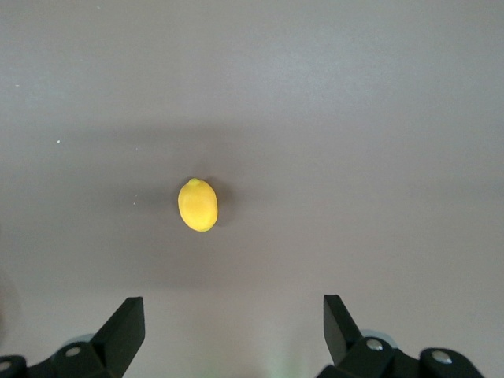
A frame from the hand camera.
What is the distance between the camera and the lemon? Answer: 18.9 inches
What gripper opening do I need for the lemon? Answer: 2.5 inches
